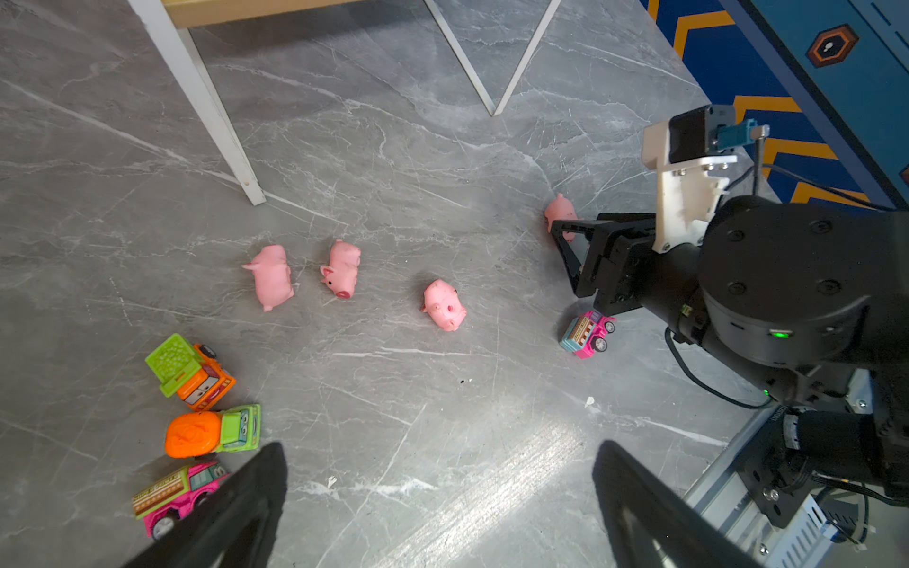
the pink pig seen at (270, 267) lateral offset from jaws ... 13.4 cm to the left.
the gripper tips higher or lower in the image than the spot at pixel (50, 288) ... Lower.
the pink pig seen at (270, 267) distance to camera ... 25.3 cm.
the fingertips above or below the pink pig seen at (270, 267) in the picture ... Below.
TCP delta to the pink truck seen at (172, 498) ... 17.2 cm to the left, then 12.2 cm down, then 6.4 cm forward.
